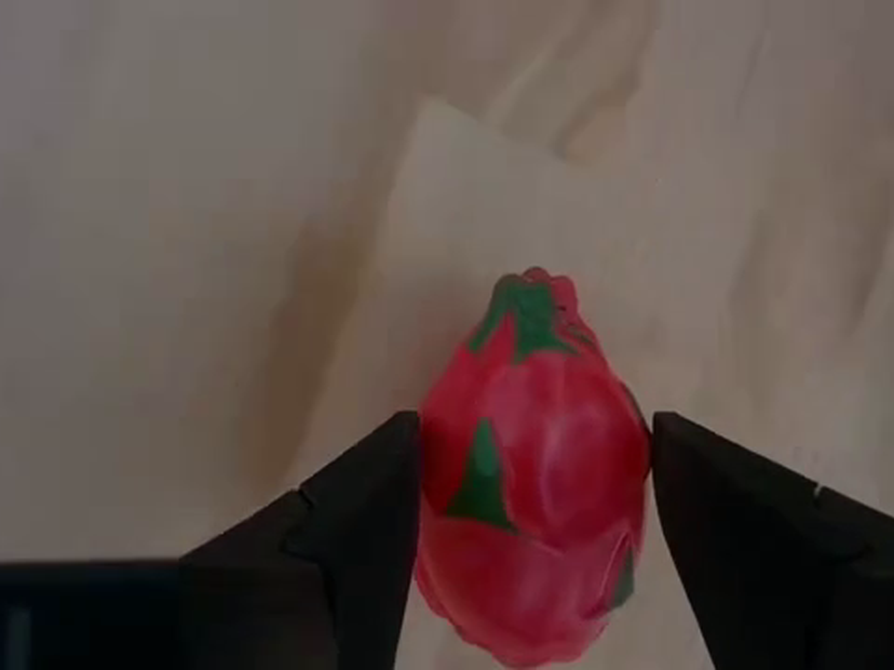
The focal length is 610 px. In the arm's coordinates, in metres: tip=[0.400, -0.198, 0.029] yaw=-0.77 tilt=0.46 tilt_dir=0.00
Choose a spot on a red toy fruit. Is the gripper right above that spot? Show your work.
Red toy fruit: pixel (531, 473)
Going straight down, the gripper lands at: (536, 445)
Error right in the picture ~ -0.008 m
Error up in the picture ~ -0.001 m
Picture right, in the arm's axes = (cos(yaw), sin(yaw)) = (cos(-0.77), sin(-0.77)) = (0.718, -0.696)
Picture up, in the arm's axes = (-sin(yaw), cos(yaw)) = (0.696, 0.718)
Move = error right * picture right + error up * picture up = -0.008 * (0.718, -0.696) + (-0.001) * (0.696, 0.718) = (-0.006, 0.005) m
Target = tip + move = (0.400, -0.198) + (-0.006, 0.005) = (0.394, -0.193) m
Length of the move = sqrt((-0.006)**2 + 0.005**2) = 0.008 m
Lined up (within 0.02 m)? 0.008 < 0.02, so yes
